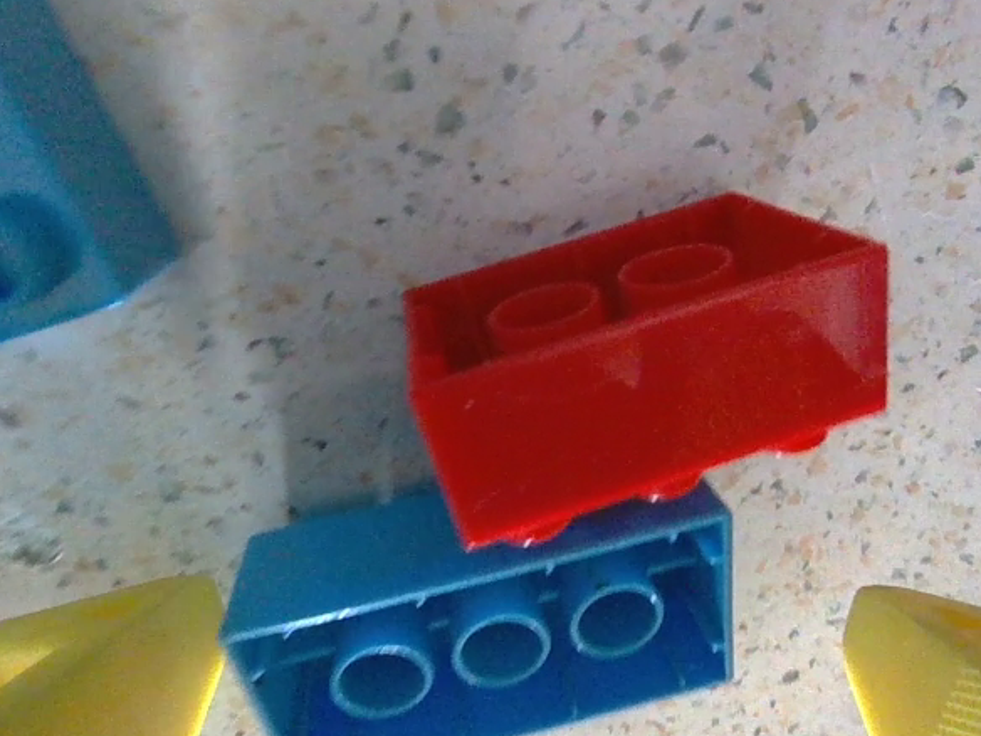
Q1. If this photo were rotated 180 degrees, would the blue brick at column 491, row 647 end up to the right or left of the red brick at column 659, row 378?
A1. Right.

Q2. Tracing a straight line with your finger from the blue brick at column 491, row 647 toward the red brick at column 659, row 378, do you move right or left?
A2. Right.

Q3. Suppose the wrist-camera picture is spun 180 degrees. Of the red brick at column 659, row 378 or the blue brick at column 491, row 647, which ends up closer to the image's bottom?
A3. The red brick.

